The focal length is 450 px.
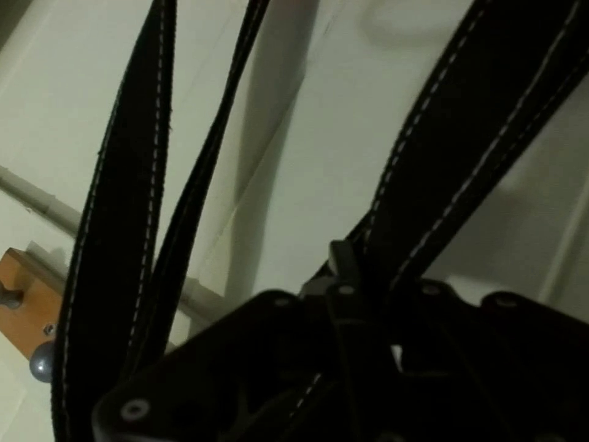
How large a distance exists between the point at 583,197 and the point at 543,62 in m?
0.10

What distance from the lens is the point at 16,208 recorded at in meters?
0.33

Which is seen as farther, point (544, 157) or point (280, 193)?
point (280, 193)

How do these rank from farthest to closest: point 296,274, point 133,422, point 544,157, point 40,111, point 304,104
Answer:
point 40,111 > point 304,104 > point 296,274 > point 544,157 > point 133,422

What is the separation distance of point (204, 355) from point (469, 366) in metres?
0.06

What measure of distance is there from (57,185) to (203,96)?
14.2 centimetres

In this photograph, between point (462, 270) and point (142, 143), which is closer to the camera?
point (142, 143)

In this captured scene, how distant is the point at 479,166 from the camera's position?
12.9 cm

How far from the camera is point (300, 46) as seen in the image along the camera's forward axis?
0.936 ft

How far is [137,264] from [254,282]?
0.272ft

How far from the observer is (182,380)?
0.294ft

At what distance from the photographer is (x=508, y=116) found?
0.13 metres

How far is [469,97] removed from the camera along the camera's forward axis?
0.432 ft

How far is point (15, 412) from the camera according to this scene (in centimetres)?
29.4

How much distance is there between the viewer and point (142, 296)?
0.592 feet

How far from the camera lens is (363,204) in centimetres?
23.8

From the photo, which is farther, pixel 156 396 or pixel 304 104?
pixel 304 104

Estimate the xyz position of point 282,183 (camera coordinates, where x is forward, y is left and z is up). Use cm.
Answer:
(26.2, 0.7, 2.2)

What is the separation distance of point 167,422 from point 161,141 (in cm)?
11.6

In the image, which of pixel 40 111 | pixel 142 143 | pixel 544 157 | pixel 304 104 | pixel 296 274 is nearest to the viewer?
pixel 142 143

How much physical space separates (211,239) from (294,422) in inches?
7.64

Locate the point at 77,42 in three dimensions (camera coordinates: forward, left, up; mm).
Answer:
(396, 194, 160)

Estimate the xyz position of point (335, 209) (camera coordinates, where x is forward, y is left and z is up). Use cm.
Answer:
(24.3, -2.2, 0.6)
